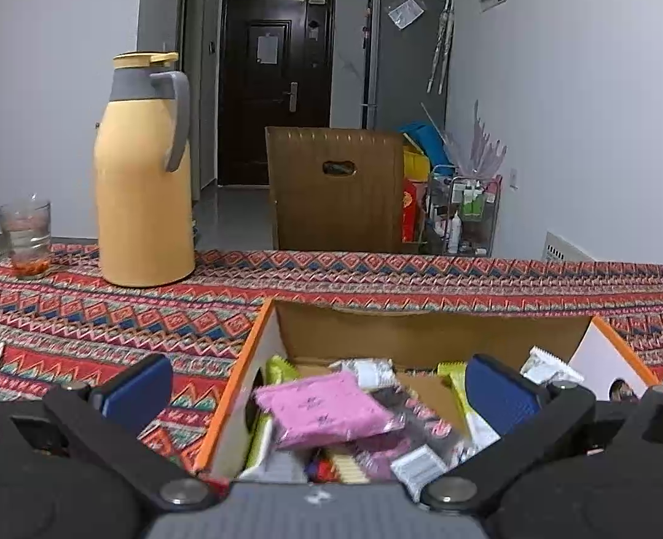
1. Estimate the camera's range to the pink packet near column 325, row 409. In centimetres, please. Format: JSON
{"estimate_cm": 27.0}
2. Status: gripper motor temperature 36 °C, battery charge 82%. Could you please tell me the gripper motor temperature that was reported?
It is 36 °C.
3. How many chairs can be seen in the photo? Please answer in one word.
One
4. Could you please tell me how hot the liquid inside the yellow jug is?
Sorry, I can't tell from the photo.
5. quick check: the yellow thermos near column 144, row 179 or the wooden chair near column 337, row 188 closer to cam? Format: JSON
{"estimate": "yellow thermos"}
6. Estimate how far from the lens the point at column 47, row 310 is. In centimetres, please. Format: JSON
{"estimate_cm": 48.9}
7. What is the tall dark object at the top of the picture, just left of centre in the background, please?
It is a dark door with a handle.
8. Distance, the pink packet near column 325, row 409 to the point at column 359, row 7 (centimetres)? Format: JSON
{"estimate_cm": 484.2}
